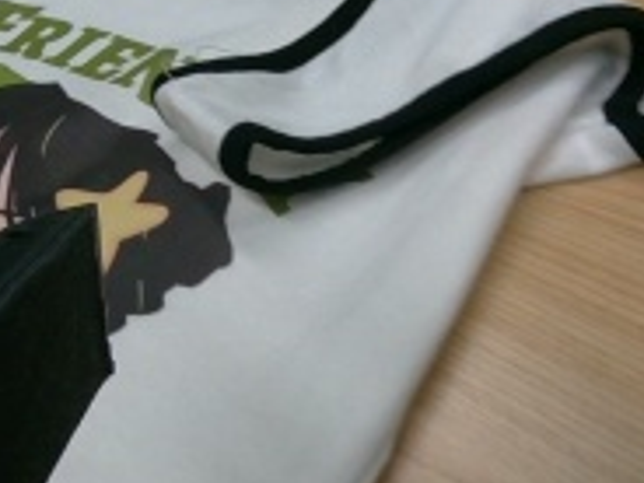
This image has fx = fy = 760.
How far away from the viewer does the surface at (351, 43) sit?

9.1 inches

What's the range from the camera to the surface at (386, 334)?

6.4 inches

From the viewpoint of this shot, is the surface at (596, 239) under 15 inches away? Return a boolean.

true

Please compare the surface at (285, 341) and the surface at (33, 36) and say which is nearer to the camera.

the surface at (285, 341)

